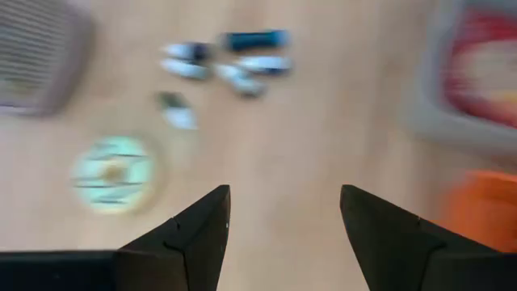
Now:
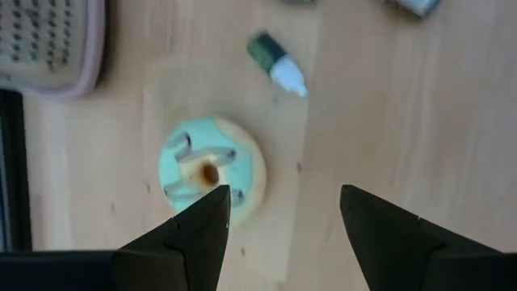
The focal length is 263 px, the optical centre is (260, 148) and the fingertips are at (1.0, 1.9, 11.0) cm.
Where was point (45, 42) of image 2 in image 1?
[23, 74]
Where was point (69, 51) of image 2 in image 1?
[38, 82]
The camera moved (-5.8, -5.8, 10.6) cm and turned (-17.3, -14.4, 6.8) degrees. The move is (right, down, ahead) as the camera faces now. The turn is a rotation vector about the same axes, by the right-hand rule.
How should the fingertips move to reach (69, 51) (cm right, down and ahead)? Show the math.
Match in image 1: (38, 82)
Lens distortion: too large to triangulate
Depth ≈ 19.4 cm
Right of the camera ≈ -14.3 cm
Down from the camera ≈ -7.3 cm
From the fingertips = (right, down, depth) - fingertips = (-14.3, -7.3, 19.4) - (1.0, 1.9, 11.0) = (-15.3, -9.2, 8.4) cm
Would closing now pinch that exact spot? no
